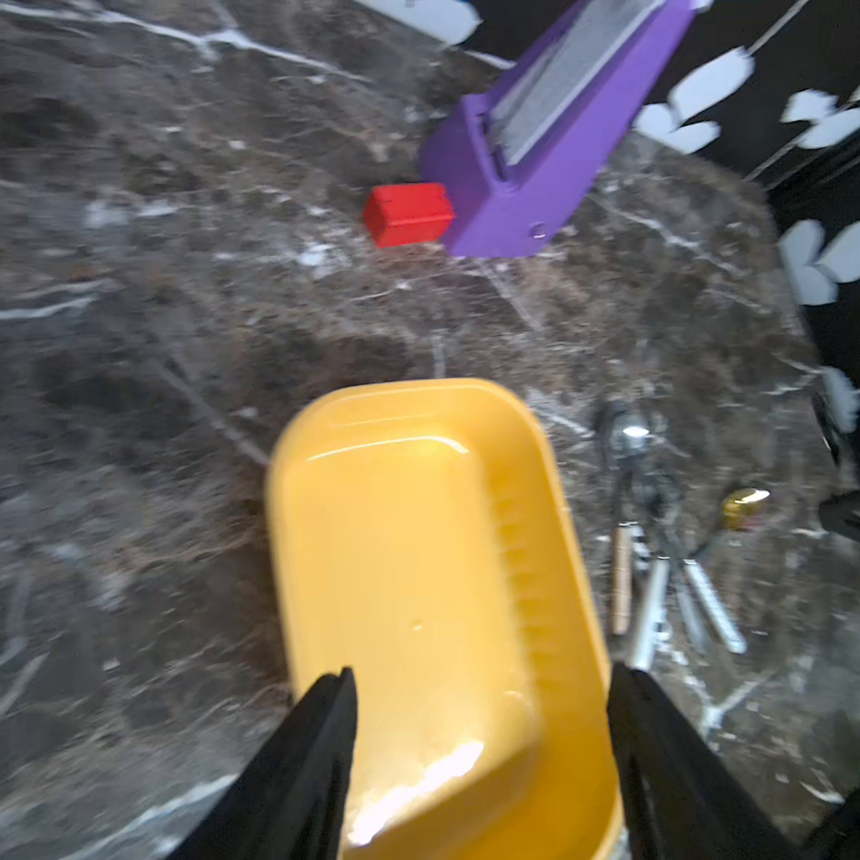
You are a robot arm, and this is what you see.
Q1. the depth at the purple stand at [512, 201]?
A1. 35.2 centimetres

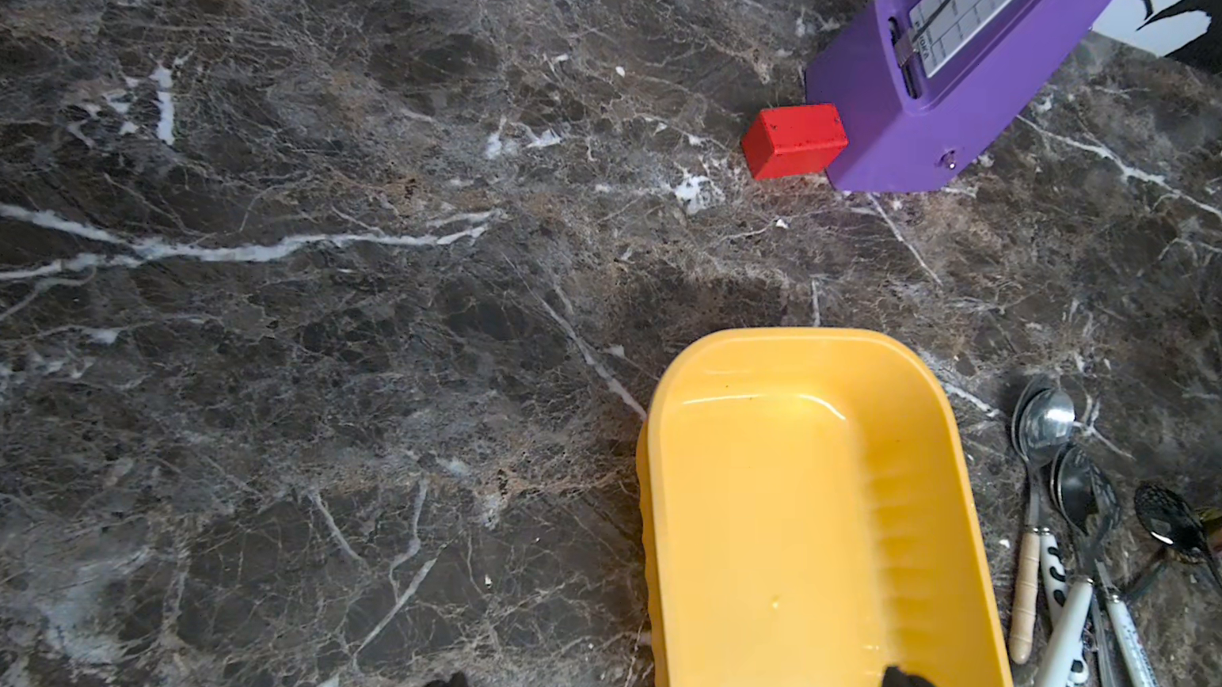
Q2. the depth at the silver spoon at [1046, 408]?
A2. 36.2 centimetres

